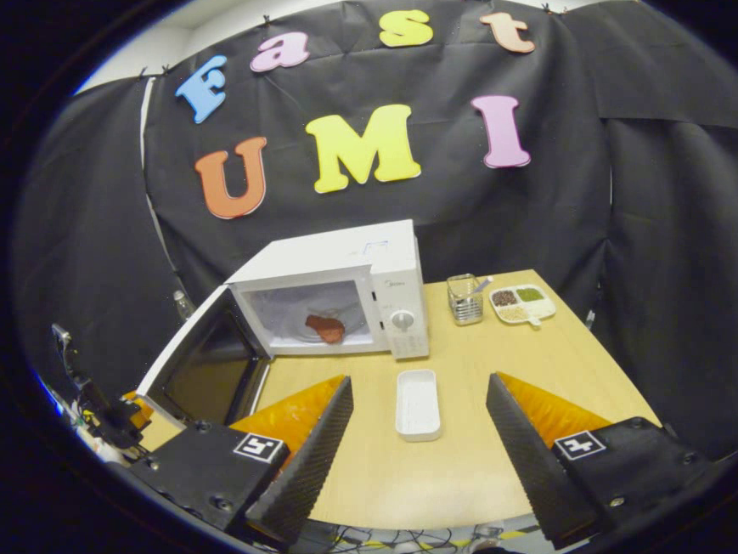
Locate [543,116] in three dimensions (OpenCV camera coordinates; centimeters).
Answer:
(57.0, -63.5, 62.0)

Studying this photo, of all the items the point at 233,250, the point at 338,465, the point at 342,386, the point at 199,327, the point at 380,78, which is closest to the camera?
the point at 342,386

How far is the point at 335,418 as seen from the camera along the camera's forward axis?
0.106 m

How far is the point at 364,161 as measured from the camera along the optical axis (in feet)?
2.762

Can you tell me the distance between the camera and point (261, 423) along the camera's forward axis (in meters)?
0.089

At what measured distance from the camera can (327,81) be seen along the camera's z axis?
2.326 ft

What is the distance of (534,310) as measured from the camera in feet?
1.924

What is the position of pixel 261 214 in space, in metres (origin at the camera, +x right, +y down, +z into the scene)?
(-0.403, -0.254, 0.914)

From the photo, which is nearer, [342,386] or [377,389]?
[342,386]

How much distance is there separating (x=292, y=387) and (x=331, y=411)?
0.515 metres

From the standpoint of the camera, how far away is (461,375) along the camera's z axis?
19.06 inches

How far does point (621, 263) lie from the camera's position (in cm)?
67.7

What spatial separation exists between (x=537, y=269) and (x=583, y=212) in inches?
12.44

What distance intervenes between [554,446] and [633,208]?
1008 millimetres

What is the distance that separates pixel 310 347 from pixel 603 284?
1134 millimetres

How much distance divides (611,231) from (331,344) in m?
1.065

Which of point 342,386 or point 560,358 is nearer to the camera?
point 342,386

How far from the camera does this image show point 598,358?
382mm

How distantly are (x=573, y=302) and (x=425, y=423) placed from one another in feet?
3.122

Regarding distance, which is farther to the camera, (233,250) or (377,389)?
(233,250)

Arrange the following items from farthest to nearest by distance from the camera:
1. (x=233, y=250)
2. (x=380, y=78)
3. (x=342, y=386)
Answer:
(x=233, y=250) → (x=380, y=78) → (x=342, y=386)

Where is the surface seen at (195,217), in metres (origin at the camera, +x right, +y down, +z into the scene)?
(-0.742, -0.275, 0.939)

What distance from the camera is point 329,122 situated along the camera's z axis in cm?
79.1
